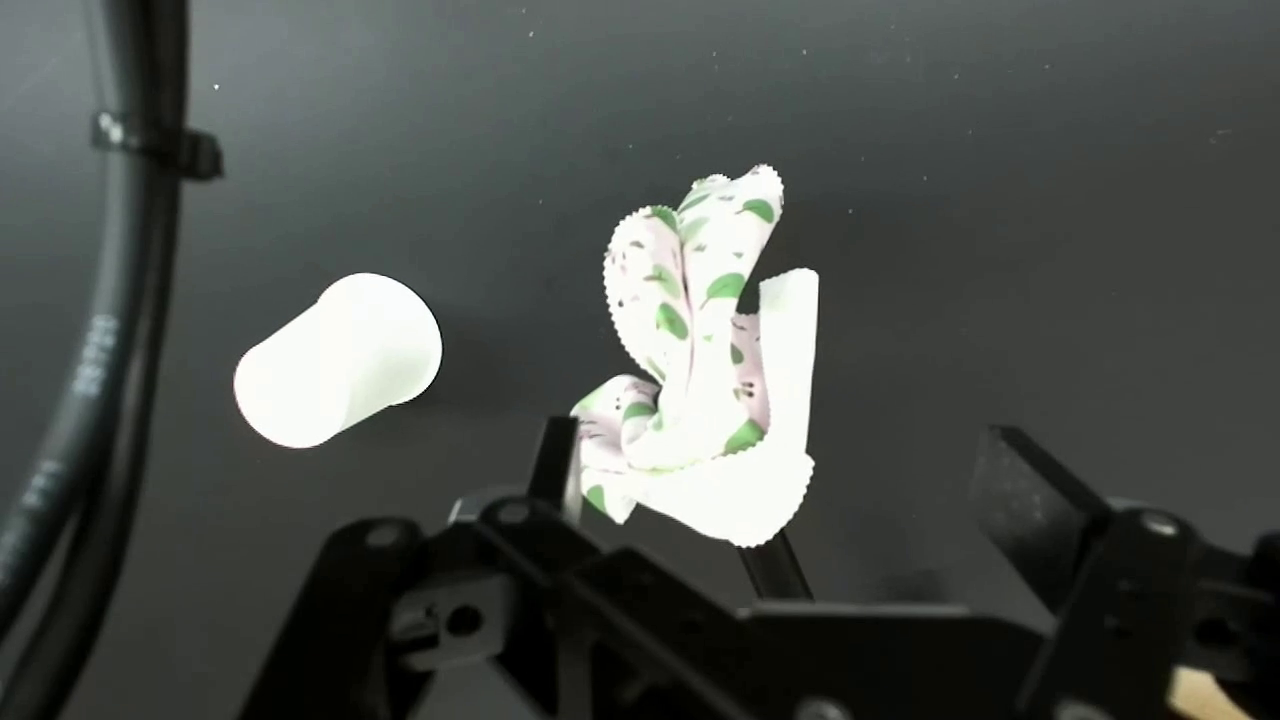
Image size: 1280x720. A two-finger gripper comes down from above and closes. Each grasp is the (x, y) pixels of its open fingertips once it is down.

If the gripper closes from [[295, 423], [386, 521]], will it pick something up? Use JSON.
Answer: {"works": false, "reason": "finger_hits_object"}

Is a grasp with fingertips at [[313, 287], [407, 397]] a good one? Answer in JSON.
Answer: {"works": false, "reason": "slips"}

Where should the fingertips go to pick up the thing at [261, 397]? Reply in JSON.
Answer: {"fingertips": [[271, 313], [367, 435]]}

